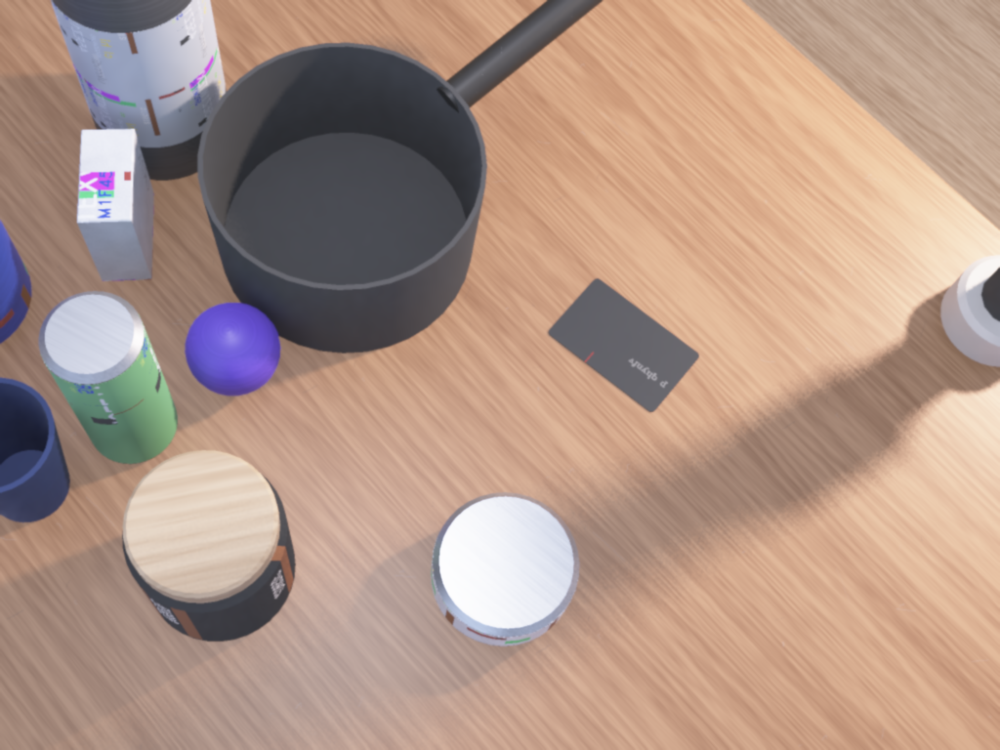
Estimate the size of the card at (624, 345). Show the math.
True size ≈ 8.4 cm
Endpoints: (572, 305), (676, 384)
Size in pixels = √((676 - 572)² + (384 - 305)²) = 131 px
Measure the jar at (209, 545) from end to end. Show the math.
True size ≈ 8.4 cm
Endpoints: (145, 592), (278, 497)
Size in pixels = √((278 - 145)² + (592 - 497)²) = 163 px
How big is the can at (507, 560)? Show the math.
True size ≈ 8.7 cm
Endpoints: (469, 637), (537, 501)
Size in pixels = √((537 - 469)² + (637 - 501)²) = 152 px
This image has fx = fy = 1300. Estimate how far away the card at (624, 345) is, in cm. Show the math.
Distance = focal length × true size / size in pixels = 1300 × 8.4 / 131 = 83.4 cm
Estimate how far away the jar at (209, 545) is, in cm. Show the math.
Distance = focal length × true size / size in pixels = 1300 × 8.4 / 163 = 67.0 cm
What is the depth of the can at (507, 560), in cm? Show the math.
Distance = focal length × true size / size in pixels = 1300 × 8.7 / 152 = 74.4 cm
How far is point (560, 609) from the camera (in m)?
0.739
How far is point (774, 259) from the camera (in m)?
0.878
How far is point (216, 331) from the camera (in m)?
0.762
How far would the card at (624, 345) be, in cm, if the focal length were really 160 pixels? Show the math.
Distance = focal length × true size / size in pixels = 160 × 8.4 / 131 = 10.3 cm
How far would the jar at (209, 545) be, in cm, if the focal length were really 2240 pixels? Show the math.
Distance = focal length × true size / size in pixels = 2240 × 8.4 / 163 = 115.4 cm
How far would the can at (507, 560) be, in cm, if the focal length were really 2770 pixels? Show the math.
Distance = focal length × true size / size in pixels = 2770 × 8.7 / 152 = 158.5 cm
